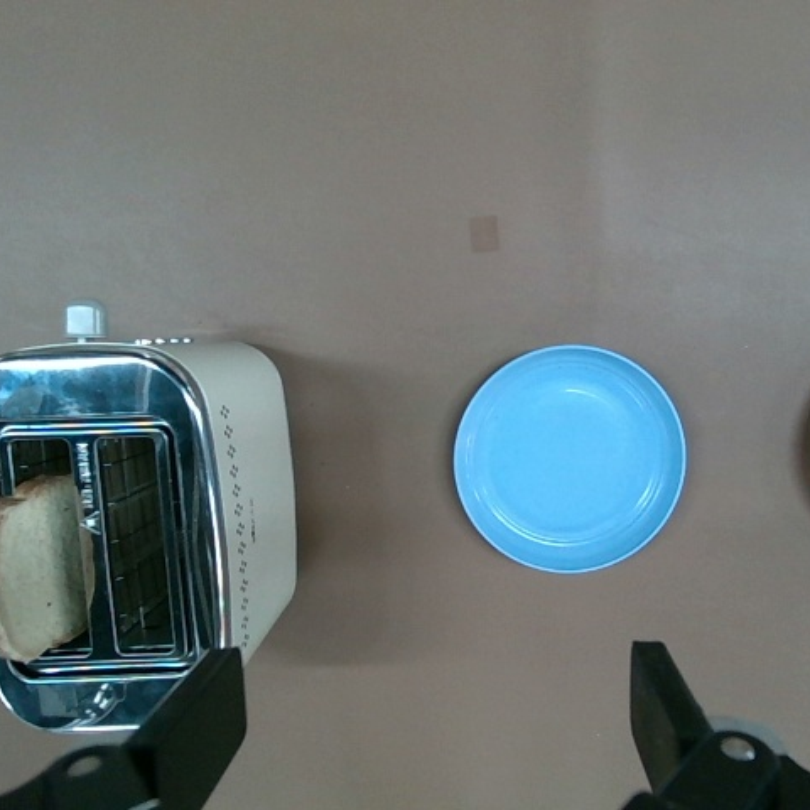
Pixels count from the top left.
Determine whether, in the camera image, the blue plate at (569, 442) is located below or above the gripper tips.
Above
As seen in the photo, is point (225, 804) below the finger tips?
Yes
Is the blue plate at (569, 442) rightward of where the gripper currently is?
Yes
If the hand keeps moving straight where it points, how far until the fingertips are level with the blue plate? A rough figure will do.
Approximately 41 centimeters
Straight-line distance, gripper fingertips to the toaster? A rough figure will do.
Approximately 29 centimeters
